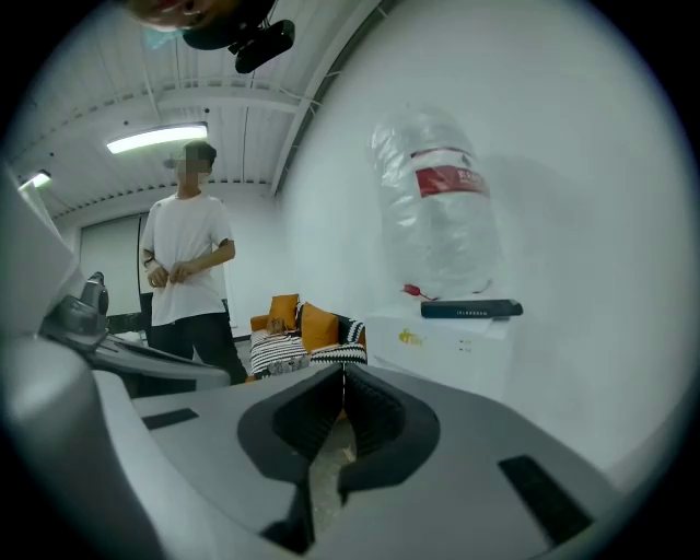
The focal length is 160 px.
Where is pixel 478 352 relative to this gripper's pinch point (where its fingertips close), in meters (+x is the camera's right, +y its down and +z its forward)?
(0.188, 0.044, 0.078)

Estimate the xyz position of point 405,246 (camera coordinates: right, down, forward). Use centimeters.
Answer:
(11.8, -7.5, 32.7)

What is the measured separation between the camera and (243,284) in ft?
8.45

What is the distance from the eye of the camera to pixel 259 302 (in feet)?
8.81

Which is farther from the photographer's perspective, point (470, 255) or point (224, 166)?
point (224, 166)

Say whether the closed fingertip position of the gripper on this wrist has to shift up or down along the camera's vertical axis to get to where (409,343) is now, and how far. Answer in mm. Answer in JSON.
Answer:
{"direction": "down", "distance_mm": 61}

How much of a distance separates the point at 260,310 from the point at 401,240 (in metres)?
2.94

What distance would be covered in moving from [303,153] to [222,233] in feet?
5.06

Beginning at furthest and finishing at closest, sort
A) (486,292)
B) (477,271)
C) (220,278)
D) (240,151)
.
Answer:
(220,278)
(240,151)
(486,292)
(477,271)

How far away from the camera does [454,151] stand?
236 mm

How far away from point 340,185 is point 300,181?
104.8cm

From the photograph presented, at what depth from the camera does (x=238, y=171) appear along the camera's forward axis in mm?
2153

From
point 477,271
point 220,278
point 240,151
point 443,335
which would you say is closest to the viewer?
point 443,335

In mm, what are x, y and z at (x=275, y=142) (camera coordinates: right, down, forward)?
(-1008, -1938, 1768)

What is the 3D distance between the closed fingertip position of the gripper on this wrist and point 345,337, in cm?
94.4

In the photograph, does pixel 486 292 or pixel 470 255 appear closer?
pixel 470 255

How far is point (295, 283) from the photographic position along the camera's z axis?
2287 mm

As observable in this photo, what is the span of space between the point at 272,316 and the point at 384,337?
6.230ft

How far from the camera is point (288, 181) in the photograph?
2272 mm

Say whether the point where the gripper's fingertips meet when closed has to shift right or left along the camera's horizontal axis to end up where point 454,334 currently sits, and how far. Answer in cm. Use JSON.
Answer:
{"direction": "right", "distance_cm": 16.6}

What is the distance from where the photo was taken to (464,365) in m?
0.20

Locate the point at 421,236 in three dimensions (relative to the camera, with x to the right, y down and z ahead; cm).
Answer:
(13.9, -8.7, 29.1)

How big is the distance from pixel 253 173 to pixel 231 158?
1.740 ft

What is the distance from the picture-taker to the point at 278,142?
178.5cm

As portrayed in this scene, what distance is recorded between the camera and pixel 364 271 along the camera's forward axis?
0.93m

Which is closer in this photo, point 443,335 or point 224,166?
point 443,335

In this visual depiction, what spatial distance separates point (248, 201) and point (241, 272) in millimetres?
1322
